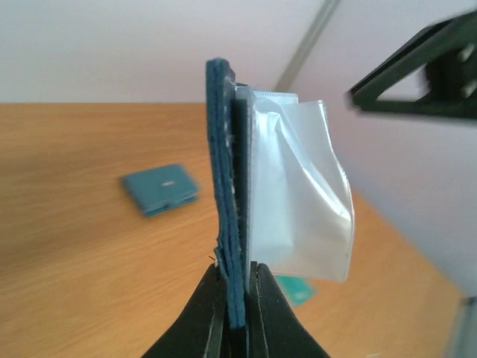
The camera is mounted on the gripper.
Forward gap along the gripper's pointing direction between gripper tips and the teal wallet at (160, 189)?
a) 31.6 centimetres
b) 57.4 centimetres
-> a)
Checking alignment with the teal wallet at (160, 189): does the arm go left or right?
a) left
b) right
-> a)
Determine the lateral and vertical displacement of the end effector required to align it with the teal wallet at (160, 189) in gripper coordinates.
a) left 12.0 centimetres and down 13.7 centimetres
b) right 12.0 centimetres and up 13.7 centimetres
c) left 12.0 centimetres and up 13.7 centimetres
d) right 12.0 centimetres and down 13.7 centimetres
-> a)
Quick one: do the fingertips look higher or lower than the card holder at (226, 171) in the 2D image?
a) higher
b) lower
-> b)
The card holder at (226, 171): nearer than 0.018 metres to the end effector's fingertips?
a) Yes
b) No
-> b)
